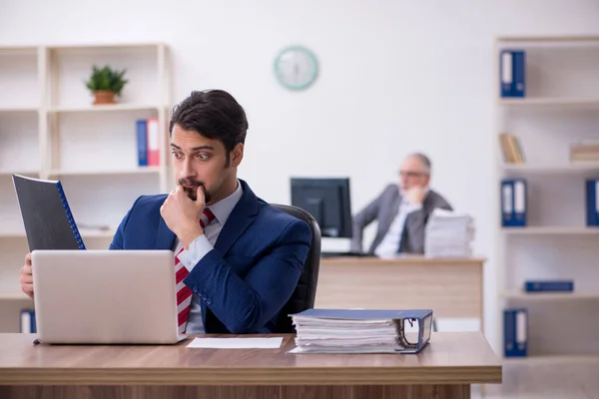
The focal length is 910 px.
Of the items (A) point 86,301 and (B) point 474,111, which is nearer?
(A) point 86,301

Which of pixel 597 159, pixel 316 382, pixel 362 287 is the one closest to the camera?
pixel 316 382

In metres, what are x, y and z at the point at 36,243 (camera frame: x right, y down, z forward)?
(-0.62, 0.10, 2.13)

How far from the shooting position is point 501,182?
589 cm

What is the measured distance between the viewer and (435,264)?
193 inches

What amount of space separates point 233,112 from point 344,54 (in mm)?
3991

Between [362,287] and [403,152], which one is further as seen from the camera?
[403,152]

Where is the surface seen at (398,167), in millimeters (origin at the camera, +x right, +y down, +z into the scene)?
(683, -223, 6238)

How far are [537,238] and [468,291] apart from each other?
1.56 meters

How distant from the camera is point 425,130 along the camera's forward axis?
6223 mm

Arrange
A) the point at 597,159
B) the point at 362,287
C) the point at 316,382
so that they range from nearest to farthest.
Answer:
the point at 316,382 < the point at 362,287 < the point at 597,159

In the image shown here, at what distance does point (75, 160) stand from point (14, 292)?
39.6 inches

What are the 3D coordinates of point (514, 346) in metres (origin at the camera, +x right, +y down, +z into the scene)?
(1.42, 0.97, 5.98)

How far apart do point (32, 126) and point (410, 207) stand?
271 centimetres

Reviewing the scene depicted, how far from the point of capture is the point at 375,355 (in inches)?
69.9

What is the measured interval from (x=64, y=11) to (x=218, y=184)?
447cm

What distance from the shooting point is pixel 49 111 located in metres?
6.07

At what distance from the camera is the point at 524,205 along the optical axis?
591cm

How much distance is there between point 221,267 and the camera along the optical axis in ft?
7.02

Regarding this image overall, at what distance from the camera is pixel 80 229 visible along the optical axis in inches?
241

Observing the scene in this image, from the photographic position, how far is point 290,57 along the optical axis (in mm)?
6250

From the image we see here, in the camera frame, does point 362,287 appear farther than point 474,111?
No

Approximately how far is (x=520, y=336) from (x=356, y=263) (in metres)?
1.64
